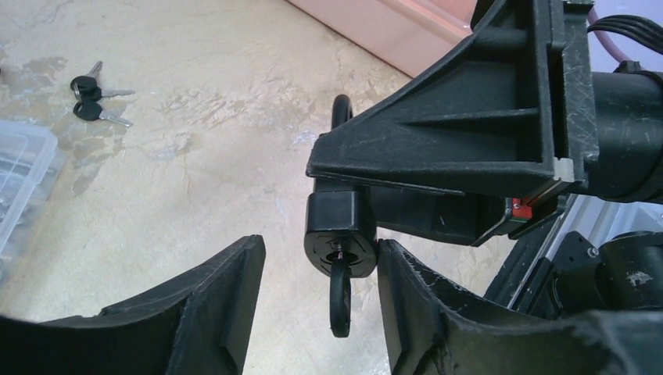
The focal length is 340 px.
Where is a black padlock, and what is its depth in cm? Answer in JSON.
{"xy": [339, 234], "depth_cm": 12.1}
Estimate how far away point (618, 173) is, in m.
0.138
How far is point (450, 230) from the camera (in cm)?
17.7
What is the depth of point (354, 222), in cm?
11.9
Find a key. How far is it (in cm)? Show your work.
Pixel: (339, 301)
Edges: (340, 251), (340, 337)
Size in the image = 337 - 251 = 86 px
Actual size ~ 3.2 cm
Distance from the camera = focal length * actual size / size in the image = 340 * 3.2 / 86 = 12.7 cm
